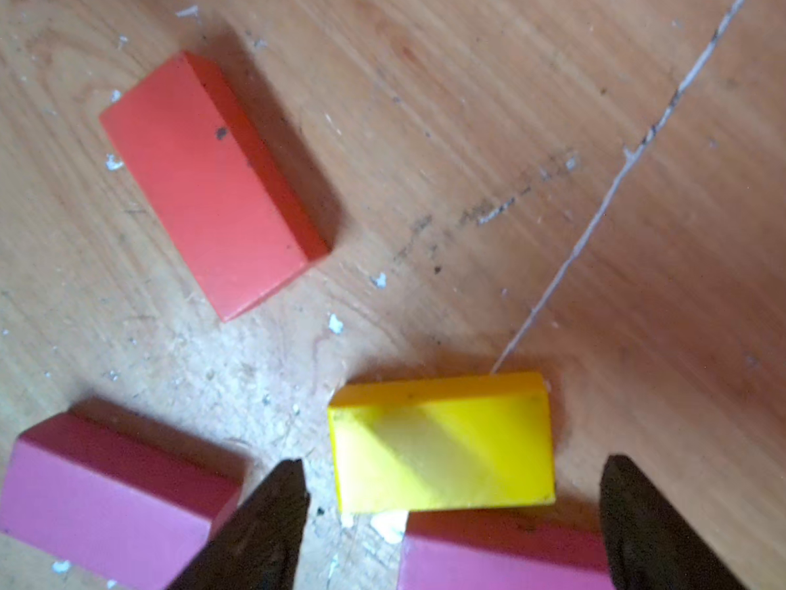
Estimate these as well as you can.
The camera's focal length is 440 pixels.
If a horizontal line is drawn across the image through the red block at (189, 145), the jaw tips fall below it.
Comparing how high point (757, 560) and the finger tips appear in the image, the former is lower.
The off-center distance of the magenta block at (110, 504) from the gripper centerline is 0.098 meters left.
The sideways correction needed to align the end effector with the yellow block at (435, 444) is 0.006 meters left.
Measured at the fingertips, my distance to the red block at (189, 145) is 0.104 meters.
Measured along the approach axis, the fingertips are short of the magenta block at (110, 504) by 0.016 meters.
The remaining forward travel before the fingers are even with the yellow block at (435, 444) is 0.019 meters.
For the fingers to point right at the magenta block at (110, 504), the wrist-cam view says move down.
